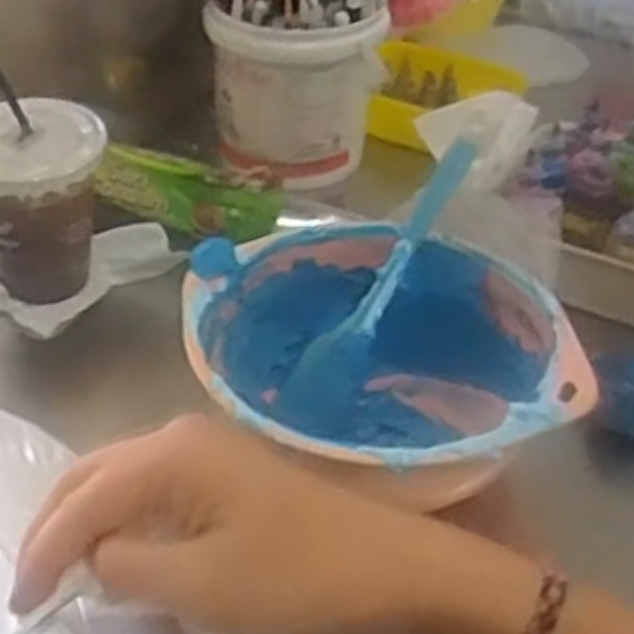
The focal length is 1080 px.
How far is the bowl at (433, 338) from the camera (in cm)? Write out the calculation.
Endpoints: (233, 419), (525, 272)
Actual size ~ 16.7 cm
Apparent size = sqrt((525 - 233)**2 + (419 - 272)**2) = 327 px
Distance from the camera = focal length * actual size / apparent size = 1080 * 16.7 / 327 = 55.2 cm
